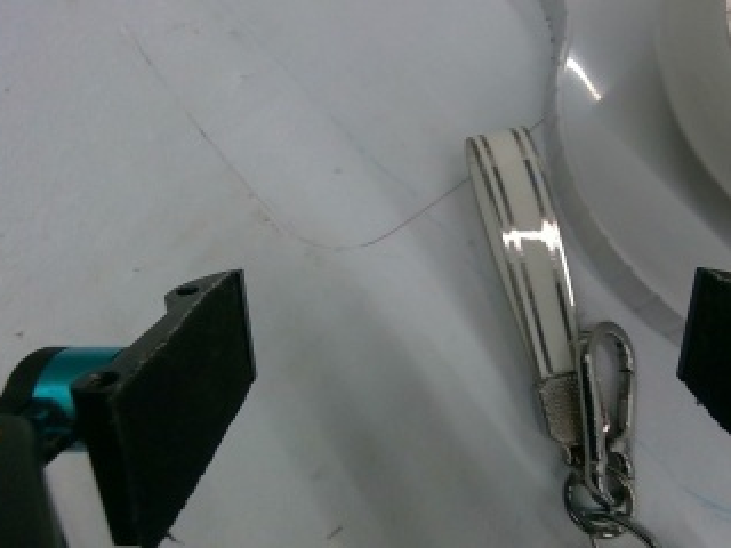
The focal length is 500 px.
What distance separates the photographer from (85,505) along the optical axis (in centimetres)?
12.4

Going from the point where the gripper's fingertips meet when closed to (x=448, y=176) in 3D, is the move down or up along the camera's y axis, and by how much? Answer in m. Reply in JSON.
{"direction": "up", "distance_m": 0.037}

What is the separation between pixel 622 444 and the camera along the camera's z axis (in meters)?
0.119

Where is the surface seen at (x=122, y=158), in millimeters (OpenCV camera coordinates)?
(-81, -39, 175)

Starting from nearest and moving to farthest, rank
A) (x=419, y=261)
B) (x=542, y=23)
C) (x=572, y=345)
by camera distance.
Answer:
(x=572, y=345) → (x=419, y=261) → (x=542, y=23)

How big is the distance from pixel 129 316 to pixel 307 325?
55 mm

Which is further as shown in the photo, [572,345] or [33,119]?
[33,119]

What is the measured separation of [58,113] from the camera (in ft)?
0.607

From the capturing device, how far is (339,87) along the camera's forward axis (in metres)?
0.172

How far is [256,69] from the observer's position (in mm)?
180

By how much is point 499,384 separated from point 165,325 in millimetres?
90

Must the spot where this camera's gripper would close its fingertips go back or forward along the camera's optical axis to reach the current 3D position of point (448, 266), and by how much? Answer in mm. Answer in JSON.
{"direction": "forward", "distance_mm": 36}

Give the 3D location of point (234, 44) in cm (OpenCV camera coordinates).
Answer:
(-4.7, -8.3, 18.5)

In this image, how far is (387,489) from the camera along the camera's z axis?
0.130 meters

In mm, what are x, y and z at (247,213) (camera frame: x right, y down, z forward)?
(-37, -19, 162)

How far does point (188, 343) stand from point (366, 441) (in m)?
0.070

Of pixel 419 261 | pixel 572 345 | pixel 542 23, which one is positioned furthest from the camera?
pixel 542 23

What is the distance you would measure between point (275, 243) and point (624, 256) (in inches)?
4.01

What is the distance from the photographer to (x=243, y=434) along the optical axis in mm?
140

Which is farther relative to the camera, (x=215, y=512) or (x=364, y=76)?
(x=364, y=76)

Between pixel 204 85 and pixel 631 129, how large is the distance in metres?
0.143

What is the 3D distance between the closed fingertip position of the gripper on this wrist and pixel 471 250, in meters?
0.041

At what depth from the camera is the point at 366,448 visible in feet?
0.440

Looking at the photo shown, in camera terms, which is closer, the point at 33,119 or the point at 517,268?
the point at 517,268

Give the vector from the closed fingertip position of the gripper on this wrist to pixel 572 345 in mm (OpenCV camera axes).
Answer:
(34, 12, 13)

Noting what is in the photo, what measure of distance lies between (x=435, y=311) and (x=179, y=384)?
0.269 ft

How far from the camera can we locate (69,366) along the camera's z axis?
7.4cm
